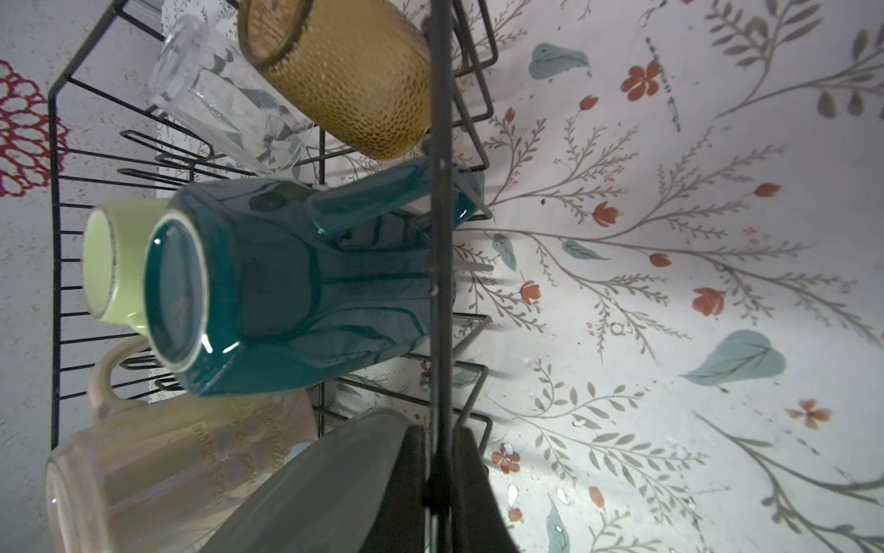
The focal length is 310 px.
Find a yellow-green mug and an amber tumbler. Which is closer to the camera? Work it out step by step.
Yellow-green mug: at (121, 223), depth ≈ 15.3 cm
Amber tumbler: at (342, 54), depth ≈ 12.2 cm
Depths: 12.2 < 15.3
Answer: amber tumbler
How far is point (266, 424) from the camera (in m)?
0.207
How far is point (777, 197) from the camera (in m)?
0.124
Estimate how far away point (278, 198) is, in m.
0.104
